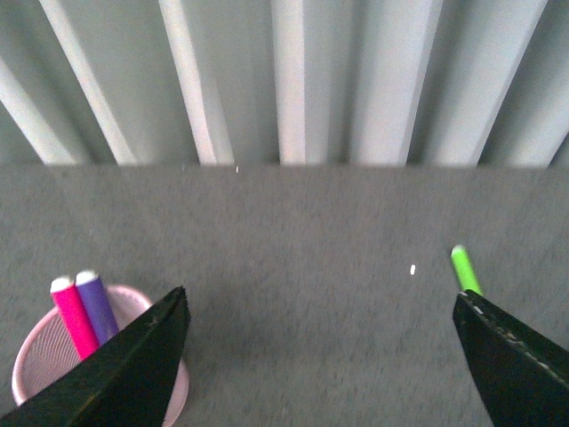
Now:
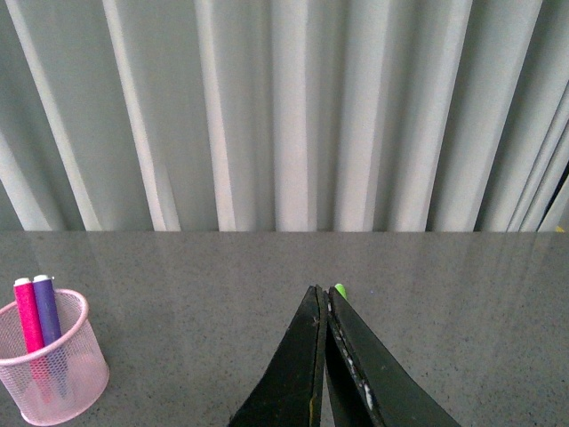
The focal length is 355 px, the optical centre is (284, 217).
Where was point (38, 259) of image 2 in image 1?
[68, 205]
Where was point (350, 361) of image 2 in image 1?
on the gripper
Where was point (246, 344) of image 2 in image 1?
[354, 335]
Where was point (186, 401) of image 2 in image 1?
[293, 420]
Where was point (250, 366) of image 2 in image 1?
[366, 368]
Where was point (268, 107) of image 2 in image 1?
out of view
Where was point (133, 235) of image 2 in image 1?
[178, 171]
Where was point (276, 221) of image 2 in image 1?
[352, 150]
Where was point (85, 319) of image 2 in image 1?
hidden
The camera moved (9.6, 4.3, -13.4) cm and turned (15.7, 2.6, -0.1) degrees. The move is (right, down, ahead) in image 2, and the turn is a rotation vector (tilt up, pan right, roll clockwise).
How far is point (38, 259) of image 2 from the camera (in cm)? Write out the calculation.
Match in image 1: (68, 205)
Lens distortion: small
Without the rotation = (68, 205) rotated by (-15.7, -2.6, 0.1) degrees = (38, 305)
Shift in y = 305 - 259 = 46 px
Pixels from centre = 305 - 217 = 88 px
Depth = (focal length * move down - pixels from centre * move ahead) / shift = (355 * 4.3 - 88 * (-13.4)) / 46 = (1526.5 - (-1179.2)) / 46 = 2705.7 / 46 = 58.8 cm
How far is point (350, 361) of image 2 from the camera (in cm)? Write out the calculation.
Match in image 1: it moves with the camera, so can't triangulate
Depth ≈ 6.9 cm
